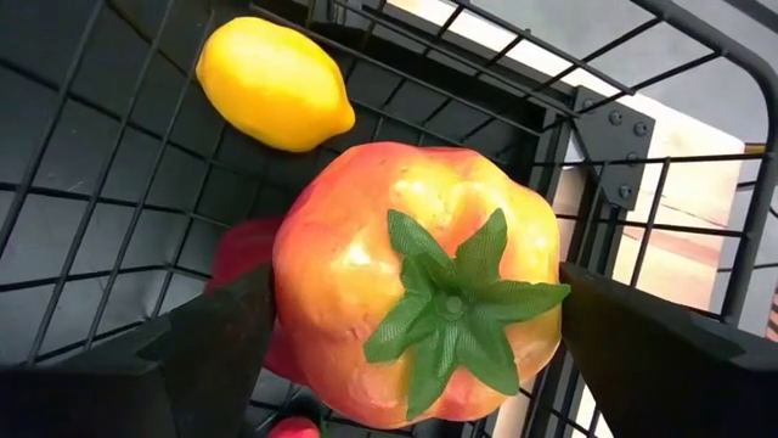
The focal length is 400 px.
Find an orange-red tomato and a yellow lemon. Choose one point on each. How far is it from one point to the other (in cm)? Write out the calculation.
Orange-red tomato: at (413, 286), depth ≈ 8.7 cm
Yellow lemon: at (274, 83), depth ≈ 16.6 cm
Offset in the image plane ≈ 8.9 cm
Depth offset = 16.6 - 8.7 = 7.9 cm
Distance = √(offset in the image plane² + depth offset²) = √(8.9² + 7.9²) = 11.9 cm
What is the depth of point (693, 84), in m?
0.98
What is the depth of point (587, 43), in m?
1.02
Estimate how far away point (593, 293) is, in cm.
8.8
